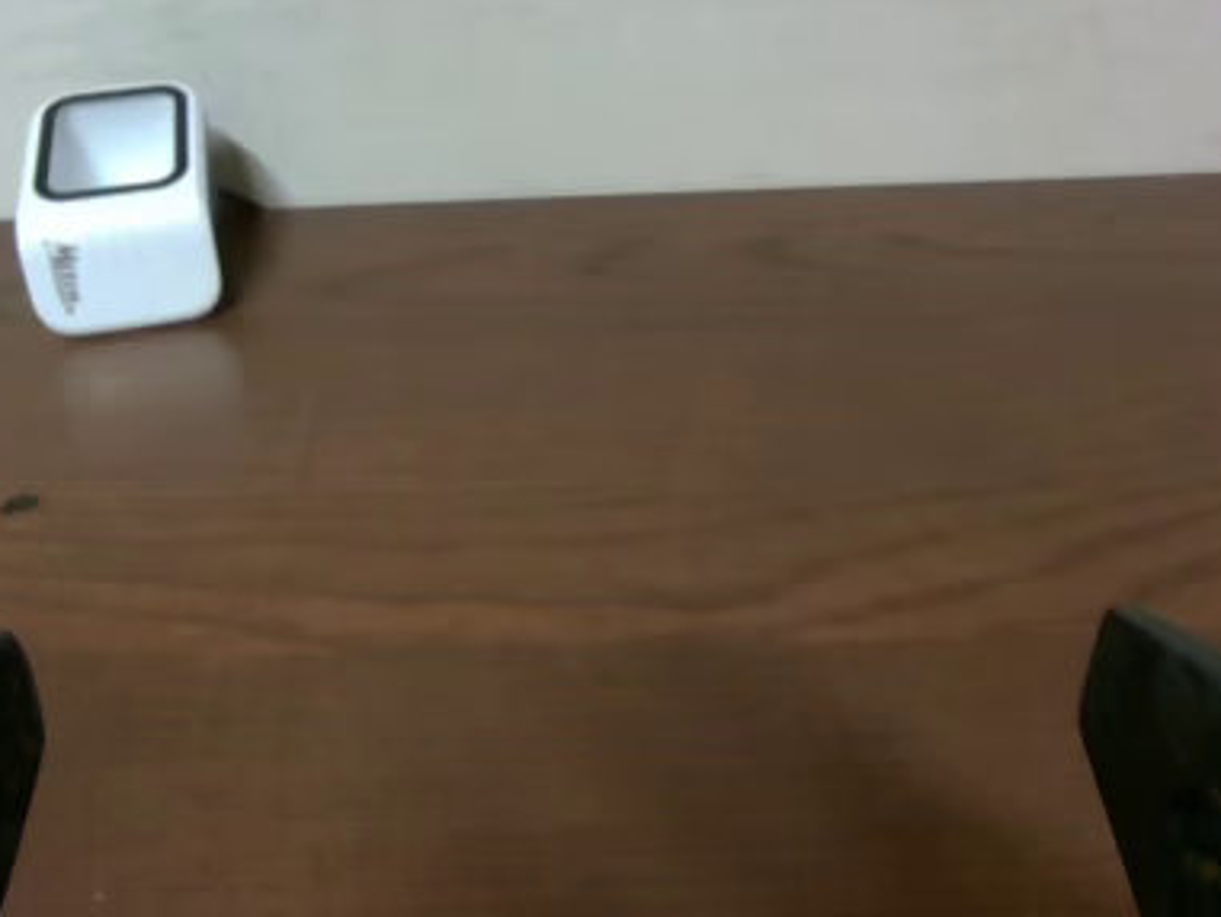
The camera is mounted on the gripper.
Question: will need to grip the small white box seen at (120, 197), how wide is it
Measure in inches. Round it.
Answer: 3 in

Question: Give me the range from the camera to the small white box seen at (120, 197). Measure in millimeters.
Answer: 472 mm

